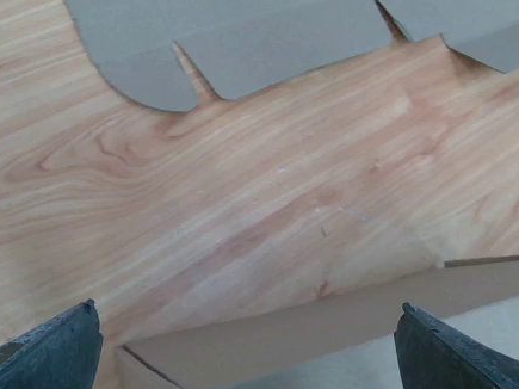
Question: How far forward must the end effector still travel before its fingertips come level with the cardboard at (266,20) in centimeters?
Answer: Along where the gripper points, the separation between its tips and the cardboard at (266,20) is 30.4 cm.

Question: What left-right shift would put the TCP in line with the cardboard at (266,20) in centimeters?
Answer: The lateral shift required before the jaws line up with the cardboard at (266,20) is 1.1 cm right.

